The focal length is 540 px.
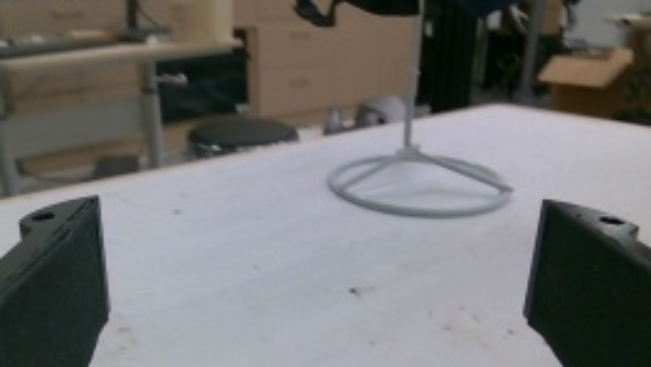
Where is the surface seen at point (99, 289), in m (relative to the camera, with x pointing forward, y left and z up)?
(0.092, 0.040, -0.019)

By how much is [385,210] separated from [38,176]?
238.6cm

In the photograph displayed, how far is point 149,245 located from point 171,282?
0.049 metres

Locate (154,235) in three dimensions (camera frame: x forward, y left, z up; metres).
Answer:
(0.331, 0.110, -0.033)

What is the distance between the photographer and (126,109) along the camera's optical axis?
1.959m

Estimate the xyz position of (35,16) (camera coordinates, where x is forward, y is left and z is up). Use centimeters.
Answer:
(217.8, 123.7, 71.9)

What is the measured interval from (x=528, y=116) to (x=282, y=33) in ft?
7.988

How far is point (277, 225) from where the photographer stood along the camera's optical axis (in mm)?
351

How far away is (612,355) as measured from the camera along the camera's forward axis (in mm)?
83

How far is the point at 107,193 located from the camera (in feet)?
1.308

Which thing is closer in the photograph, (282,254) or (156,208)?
(282,254)

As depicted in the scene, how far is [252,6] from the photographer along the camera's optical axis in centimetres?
278.6

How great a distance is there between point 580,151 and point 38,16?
231.1 centimetres

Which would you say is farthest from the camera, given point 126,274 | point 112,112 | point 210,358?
point 112,112

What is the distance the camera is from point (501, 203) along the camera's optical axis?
1.303 ft

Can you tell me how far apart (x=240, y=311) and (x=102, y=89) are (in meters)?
2.450

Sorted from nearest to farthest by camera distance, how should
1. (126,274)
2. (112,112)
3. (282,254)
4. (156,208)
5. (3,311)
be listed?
(3,311) < (126,274) < (282,254) < (156,208) < (112,112)

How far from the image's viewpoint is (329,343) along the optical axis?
0.233 m

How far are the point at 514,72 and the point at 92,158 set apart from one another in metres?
2.677

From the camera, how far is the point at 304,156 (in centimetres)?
50.4

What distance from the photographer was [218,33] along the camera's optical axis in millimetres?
1671

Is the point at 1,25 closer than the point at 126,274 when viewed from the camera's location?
No

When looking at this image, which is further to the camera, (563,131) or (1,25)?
(1,25)
